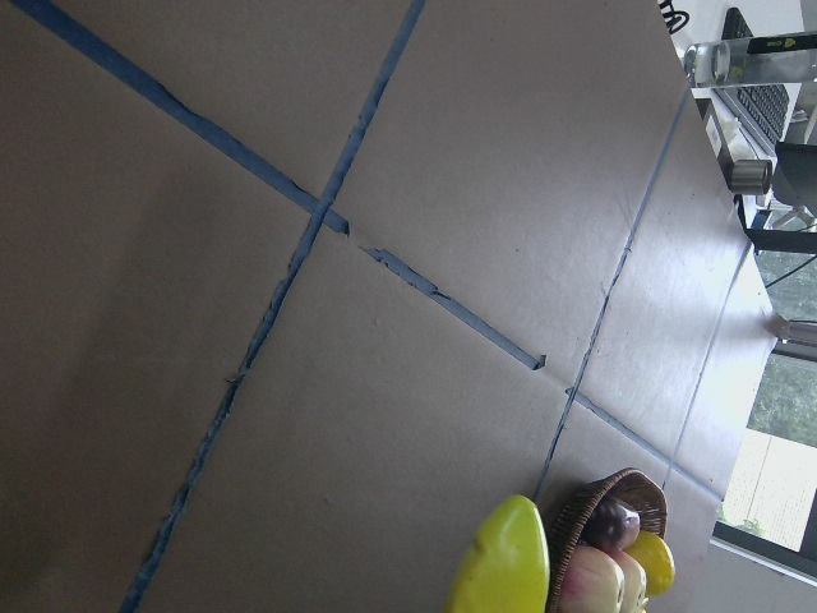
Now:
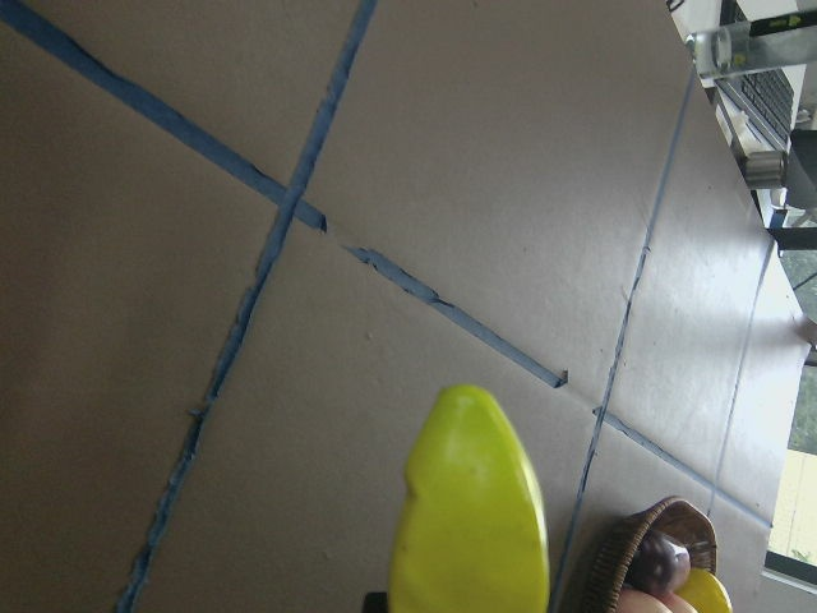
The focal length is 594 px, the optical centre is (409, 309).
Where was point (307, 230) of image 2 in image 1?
[332, 234]
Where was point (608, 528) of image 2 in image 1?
[570, 492]
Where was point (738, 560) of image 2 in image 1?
[687, 527]
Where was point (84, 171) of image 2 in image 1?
[164, 188]
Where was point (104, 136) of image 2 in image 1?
[180, 159]
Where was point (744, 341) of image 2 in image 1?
[713, 333]
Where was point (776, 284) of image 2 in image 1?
[749, 282]
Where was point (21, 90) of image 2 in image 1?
[120, 124]
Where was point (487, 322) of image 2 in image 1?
[477, 312]
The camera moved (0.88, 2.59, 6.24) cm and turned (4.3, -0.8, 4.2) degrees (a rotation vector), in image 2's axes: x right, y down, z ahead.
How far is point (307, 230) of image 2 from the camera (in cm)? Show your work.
In image 1: (332, 234)
Lens distortion: small
Corrected for the turn = (332, 234) rotated by (-4.3, 0.8, -4.2) degrees = (337, 284)
Disparity in y = 284 - 230 = 54 px
Pixels from centre = 284 - 309 = -25 px
Depth = (focal length · move down - pixels from centre · move ahead) / disparity = (594 · 2.59 - (-25) · 6.24) / 54 = (1538.46 - (-156)) / 54 = 1694.46 / 54 = 31.4 cm
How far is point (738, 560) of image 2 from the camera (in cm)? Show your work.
In image 1: (687, 527)
Lens distortion: small
Corrected for the turn = (687, 527) rotated by (-4.3, 0.8, -4.2) degrees = (723, 558)
Disparity in x = 723 - 738 = -15 px
Pixels from centre = 723 - 409 = 314 px
Depth = (focal length · move right - pixels from centre · move ahead) / disparity = (594 · 0.88 - 314 · 6.24) / (-15) = (522.72 - 1959.36) / (-15) = -1436.64 / (-15) = 95.8 cm
